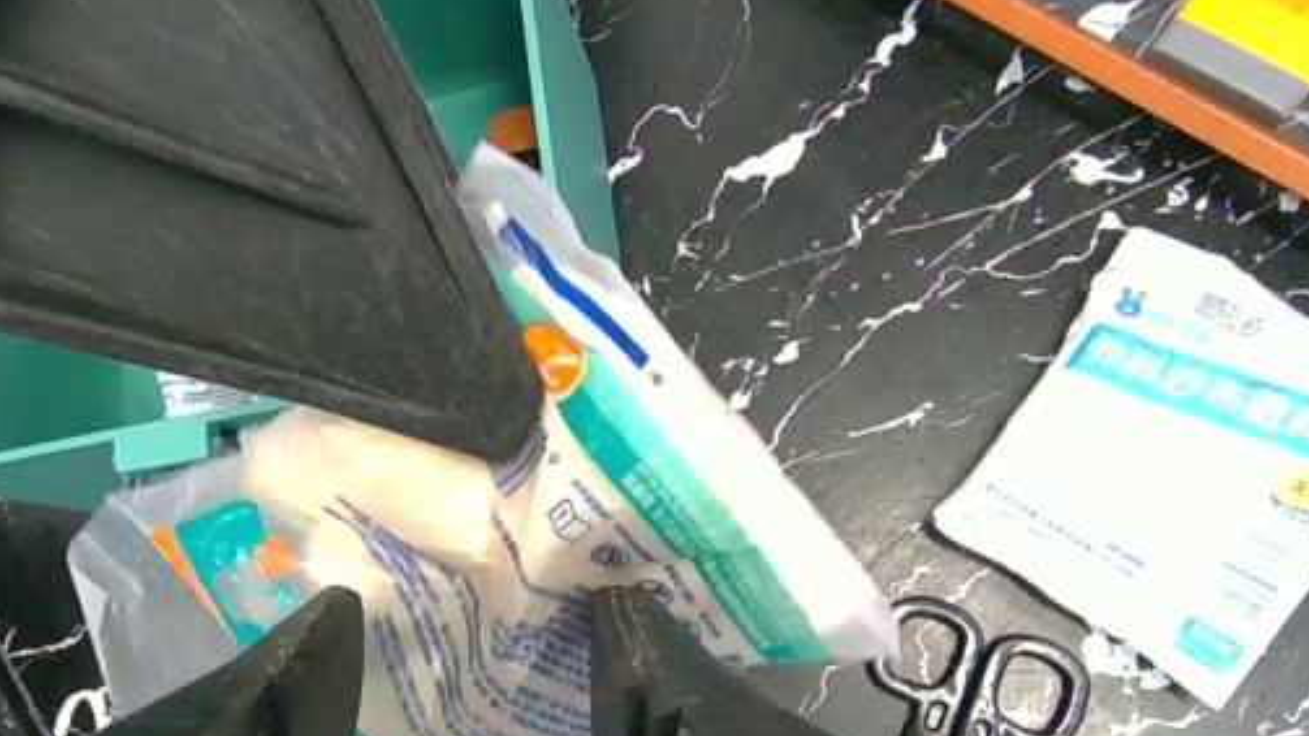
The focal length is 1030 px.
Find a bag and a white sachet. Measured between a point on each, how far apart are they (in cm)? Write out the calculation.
Bag: pixel (553, 544), depth ≈ 13.9 cm
White sachet: pixel (1180, 440), depth ≈ 28.8 cm
Offset across the image ≈ 18.3 cm
Depth offset = 28.8 - 13.9 = 14.9 cm
Total distance = sqrt(offset across the image^2 + depth offset^2) = sqrt(18.3^2 + 14.9^2) = 23.6 cm
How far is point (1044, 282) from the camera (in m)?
0.320
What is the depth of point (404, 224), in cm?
12.2
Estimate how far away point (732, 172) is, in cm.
35.3
